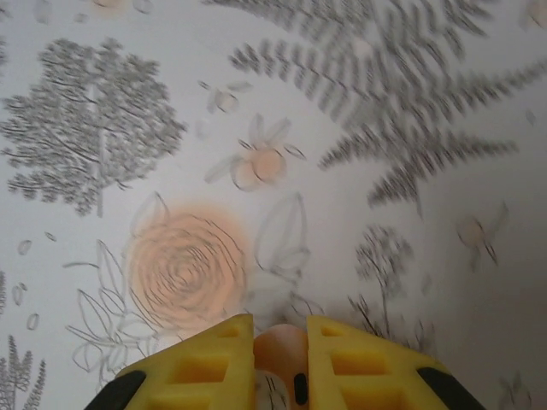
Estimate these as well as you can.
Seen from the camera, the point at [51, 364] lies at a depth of 4.3 inches.
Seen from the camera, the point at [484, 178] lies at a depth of 4.1 inches.
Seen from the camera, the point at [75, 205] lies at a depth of 4.3 inches.
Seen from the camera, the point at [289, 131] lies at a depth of 4.2 inches.
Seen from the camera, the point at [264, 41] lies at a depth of 4.3 inches.
